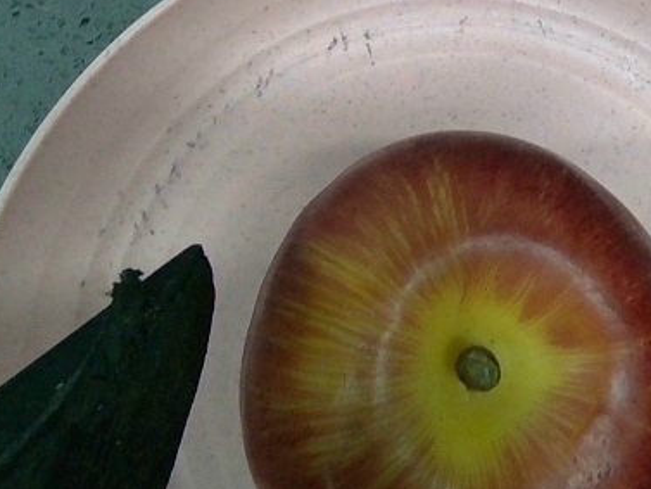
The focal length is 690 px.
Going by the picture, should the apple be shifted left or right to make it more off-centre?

right

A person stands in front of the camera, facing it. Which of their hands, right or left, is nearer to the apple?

left

